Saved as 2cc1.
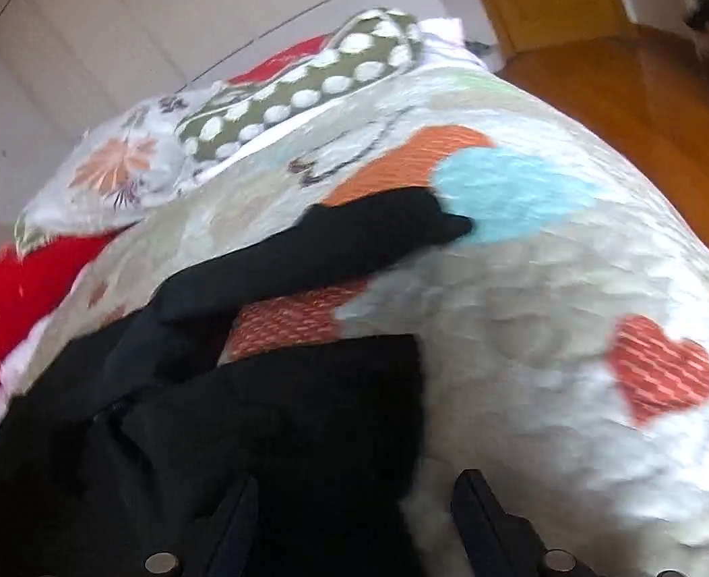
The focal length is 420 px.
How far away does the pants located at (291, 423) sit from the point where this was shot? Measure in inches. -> 5.2
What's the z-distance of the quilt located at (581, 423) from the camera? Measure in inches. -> 4.1
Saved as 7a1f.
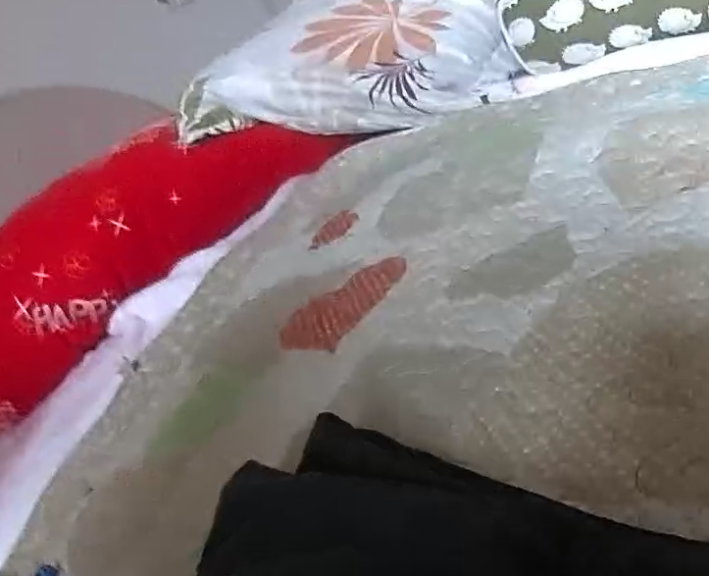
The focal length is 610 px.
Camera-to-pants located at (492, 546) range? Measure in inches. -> 5.0
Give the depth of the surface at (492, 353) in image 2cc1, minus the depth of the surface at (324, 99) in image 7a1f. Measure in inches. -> -21.5
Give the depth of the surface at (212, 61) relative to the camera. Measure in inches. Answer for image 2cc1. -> 72.4
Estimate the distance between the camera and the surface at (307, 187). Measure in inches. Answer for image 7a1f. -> 26.9
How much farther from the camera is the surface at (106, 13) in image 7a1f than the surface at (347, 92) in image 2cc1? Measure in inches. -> 50.7
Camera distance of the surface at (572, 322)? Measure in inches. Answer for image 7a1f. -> 8.8
